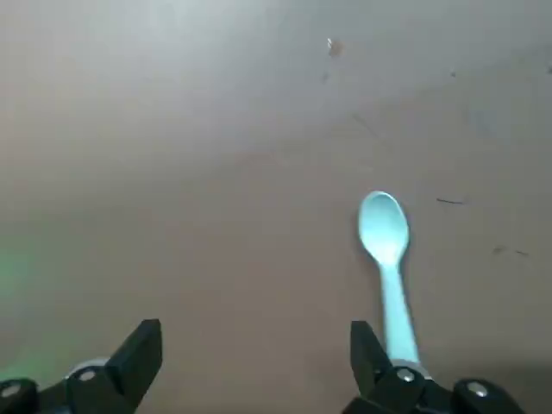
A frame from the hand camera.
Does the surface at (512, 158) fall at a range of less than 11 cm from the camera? Nope
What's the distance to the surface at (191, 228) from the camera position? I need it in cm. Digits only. 28.7
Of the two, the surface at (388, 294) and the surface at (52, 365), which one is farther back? surface at (52, 365)
